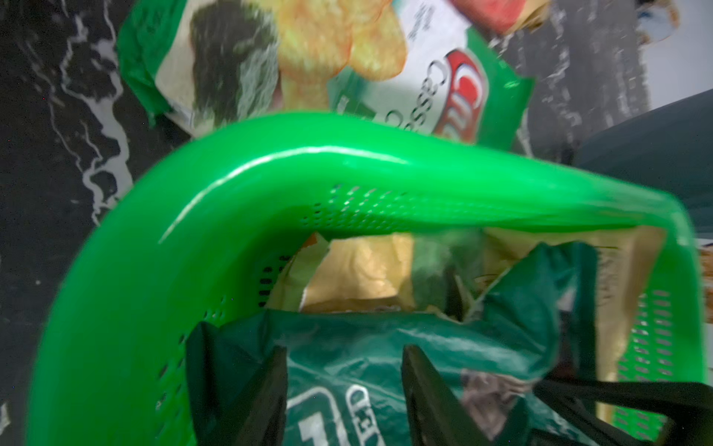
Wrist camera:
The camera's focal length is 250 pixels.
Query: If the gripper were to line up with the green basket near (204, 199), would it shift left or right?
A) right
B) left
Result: B
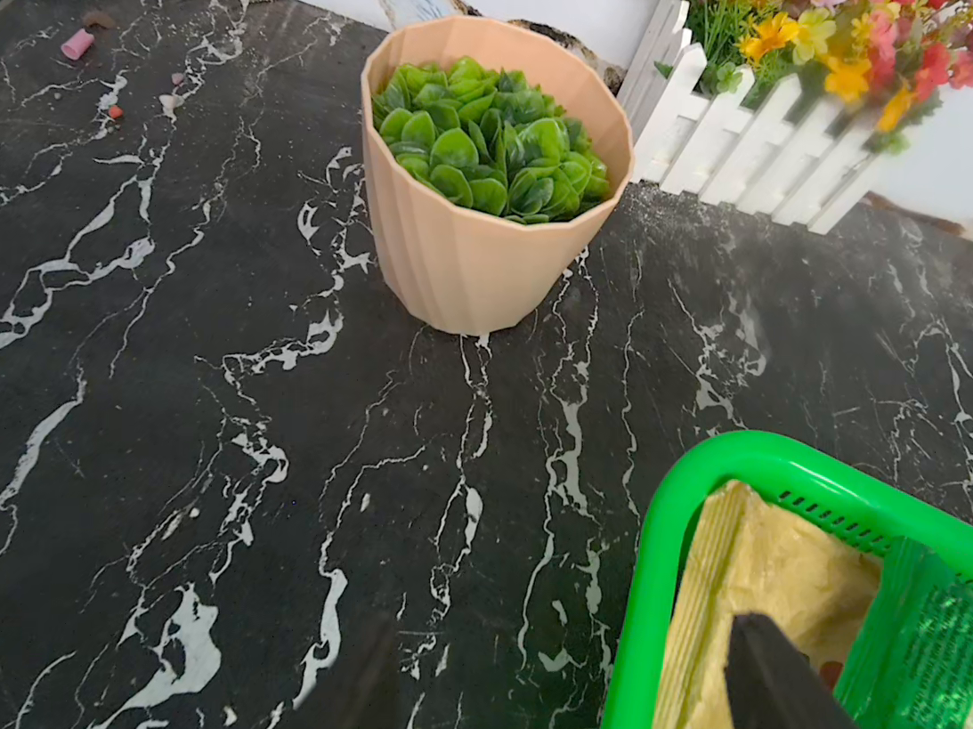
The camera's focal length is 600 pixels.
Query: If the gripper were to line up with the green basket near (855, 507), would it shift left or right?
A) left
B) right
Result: B
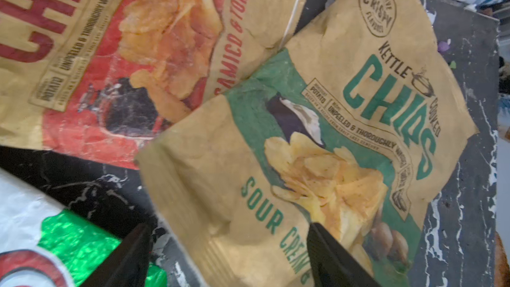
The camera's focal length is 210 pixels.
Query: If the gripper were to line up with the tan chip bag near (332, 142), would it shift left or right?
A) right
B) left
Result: A
